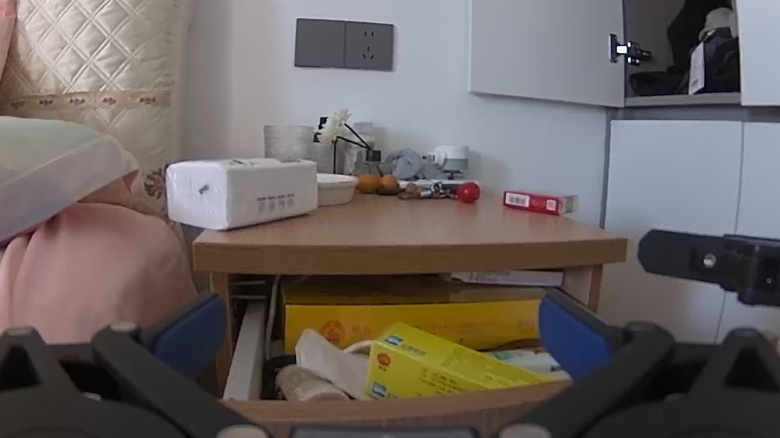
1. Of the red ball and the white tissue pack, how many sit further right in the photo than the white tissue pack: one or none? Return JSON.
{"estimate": "one"}
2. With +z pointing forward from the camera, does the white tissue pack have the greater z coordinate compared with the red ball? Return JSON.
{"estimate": "no"}
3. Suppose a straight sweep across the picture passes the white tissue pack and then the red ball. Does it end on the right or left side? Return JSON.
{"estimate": "right"}
